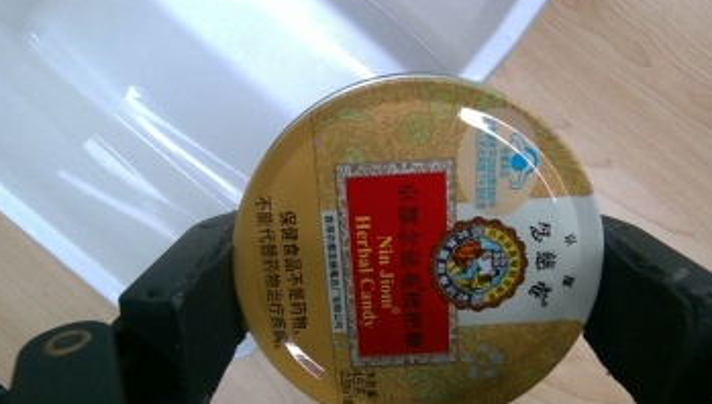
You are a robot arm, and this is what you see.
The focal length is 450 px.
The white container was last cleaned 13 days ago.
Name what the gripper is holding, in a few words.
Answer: a round gold candy tin
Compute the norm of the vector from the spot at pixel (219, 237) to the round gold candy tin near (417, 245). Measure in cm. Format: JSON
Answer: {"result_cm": 3.8}
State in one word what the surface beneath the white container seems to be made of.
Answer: wood
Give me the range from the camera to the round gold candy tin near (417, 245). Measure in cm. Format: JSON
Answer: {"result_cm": 7.9}
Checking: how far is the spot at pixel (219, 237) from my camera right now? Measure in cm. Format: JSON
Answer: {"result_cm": 8.5}
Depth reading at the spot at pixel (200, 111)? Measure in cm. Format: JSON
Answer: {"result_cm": 26.6}
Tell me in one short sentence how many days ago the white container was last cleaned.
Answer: The white container was last cleaned 13 days ago.
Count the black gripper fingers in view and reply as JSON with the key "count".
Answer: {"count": 2}
